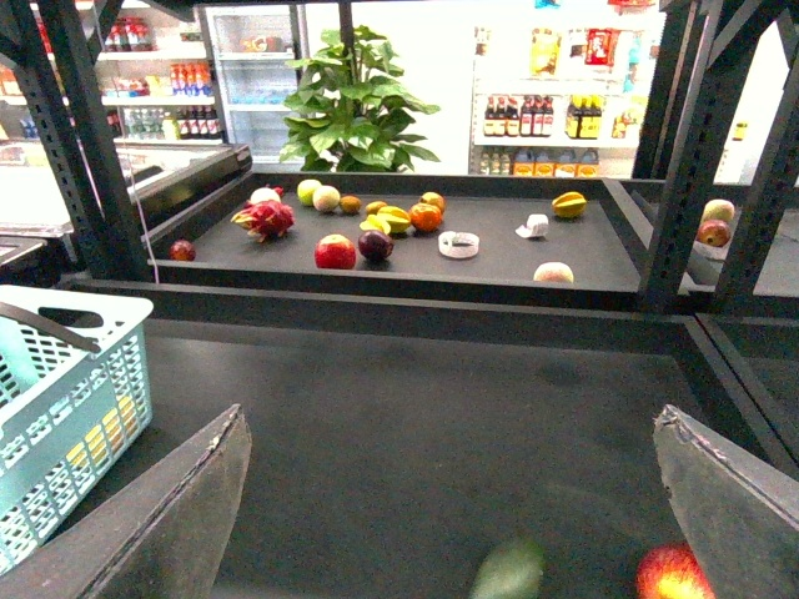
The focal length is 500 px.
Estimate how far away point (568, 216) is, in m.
1.384
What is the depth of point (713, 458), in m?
0.082
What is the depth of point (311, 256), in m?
1.197
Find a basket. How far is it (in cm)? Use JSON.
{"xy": [76, 406], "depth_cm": 52.8}
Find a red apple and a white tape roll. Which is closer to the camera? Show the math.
Red apple: at (333, 252), depth ≈ 107.8 cm
White tape roll: at (458, 246), depth ≈ 119.8 cm
Comparison: 107.8 < 119.8
Closer: red apple
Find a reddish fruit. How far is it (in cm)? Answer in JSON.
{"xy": [181, 250], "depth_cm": 111.1}
